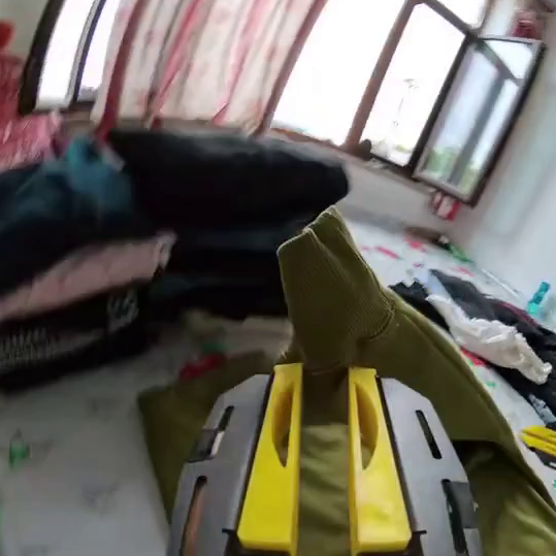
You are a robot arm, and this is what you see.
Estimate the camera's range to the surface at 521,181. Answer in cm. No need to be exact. 202 centimetres
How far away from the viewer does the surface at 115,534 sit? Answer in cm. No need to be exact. 26 centimetres
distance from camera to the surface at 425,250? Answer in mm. 2191 millimetres
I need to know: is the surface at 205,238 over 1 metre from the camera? no
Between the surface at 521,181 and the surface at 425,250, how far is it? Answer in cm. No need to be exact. 121 centimetres
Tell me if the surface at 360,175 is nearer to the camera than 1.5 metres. no
